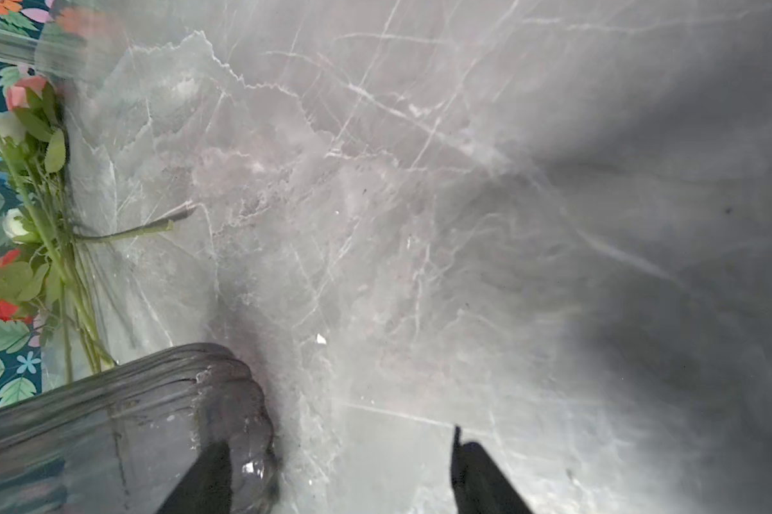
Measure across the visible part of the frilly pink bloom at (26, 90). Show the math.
Physical span ≈ 5.8 cm
Edges: (7, 104), (45, 77)
Apparent span = sqrt((45 - 7)^2 + (104 - 77)^2) = 47 px
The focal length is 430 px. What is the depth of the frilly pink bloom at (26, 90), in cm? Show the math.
Distance from the camera = focal length * physical span / apparent span = 430 * 5.8 / 47 = 53.1 cm
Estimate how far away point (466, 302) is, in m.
0.140
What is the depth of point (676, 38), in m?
0.102
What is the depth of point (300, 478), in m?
0.198
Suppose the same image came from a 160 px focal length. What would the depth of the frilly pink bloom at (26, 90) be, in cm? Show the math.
Distance from the camera = focal length * physical span / apparent span = 160 * 5.8 / 47 = 19.7 cm
